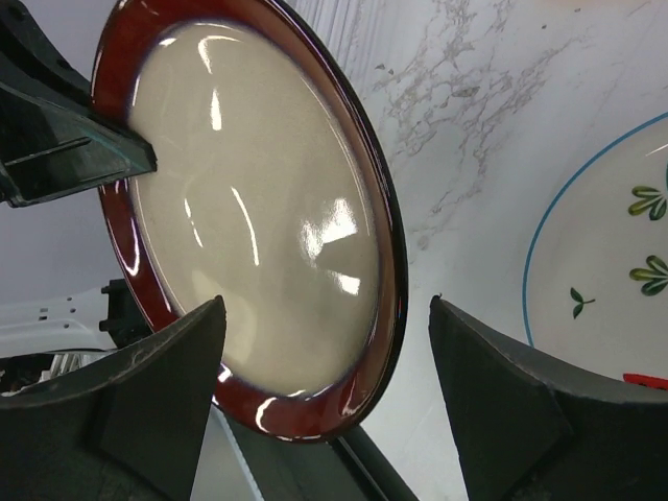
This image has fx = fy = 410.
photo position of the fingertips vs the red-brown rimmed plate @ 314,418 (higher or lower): higher
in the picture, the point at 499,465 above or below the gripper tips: below
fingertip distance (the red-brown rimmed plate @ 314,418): 57 millimetres
